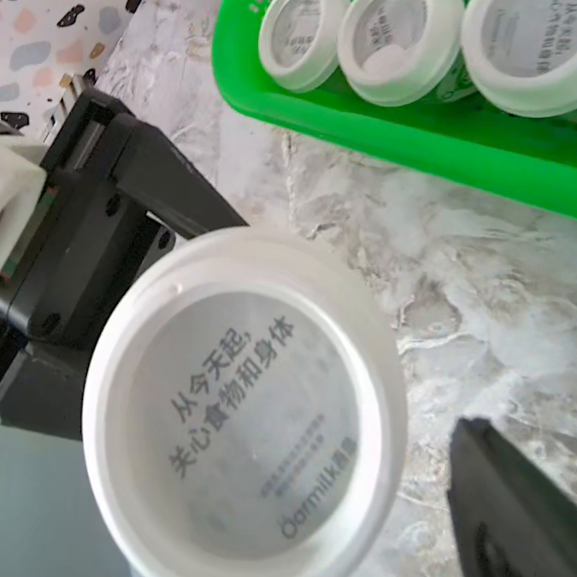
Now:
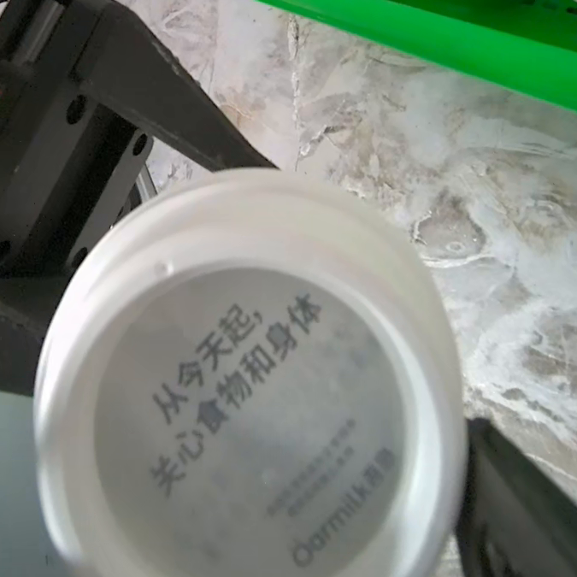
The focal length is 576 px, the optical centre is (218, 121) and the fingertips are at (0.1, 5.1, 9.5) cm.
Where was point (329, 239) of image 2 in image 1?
[298, 270]
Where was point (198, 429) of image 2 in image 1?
[205, 427]
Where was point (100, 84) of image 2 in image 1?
[132, 182]
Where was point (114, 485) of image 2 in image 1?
[143, 468]
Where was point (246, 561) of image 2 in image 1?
[245, 532]
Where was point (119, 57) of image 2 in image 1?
[146, 161]
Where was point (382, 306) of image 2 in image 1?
[336, 319]
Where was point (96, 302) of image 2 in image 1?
[127, 317]
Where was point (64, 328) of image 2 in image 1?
[105, 342]
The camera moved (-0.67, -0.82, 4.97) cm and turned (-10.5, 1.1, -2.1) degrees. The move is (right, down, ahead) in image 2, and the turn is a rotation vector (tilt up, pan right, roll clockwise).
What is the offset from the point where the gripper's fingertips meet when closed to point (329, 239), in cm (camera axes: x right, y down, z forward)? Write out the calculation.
Same point in image 1: (298, 270)
Lens distortion: small, but non-square pixels can throw off triangulation
Estimated depth ≈ 8.3 cm
Right of the camera = (x - centre x) · depth / focal length = (329 - 218) · 8.3 / 576 = 1.6 cm
Down from the camera = (y - centre y) · depth / focal length = (239 - 121) · 8.3 / 576 = 1.7 cm
From the fingertips = (right, down, depth) - fingertips = (1.6, 1.7, 8.3) - (0.1, 5.1, 9.5) = (1.5, -3.4, -1.2) cm
Between the fingers? no
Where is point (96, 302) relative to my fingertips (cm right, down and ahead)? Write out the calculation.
Same point in image 1: (127, 317)
Lens distortion: small, but non-square pixels can throw off triangulation
Estimated depth ≈ 8.6 cm
Right of the camera ≈ -1.8 cm
Down from the camera ≈ 2.5 cm
From the fingertips = (right, down, depth) - fingertips = (-1.8, 2.5, 8.6) - (0.1, 5.1, 9.5) = (-1.9, -2.6, -0.9) cm
Between the fingers? no
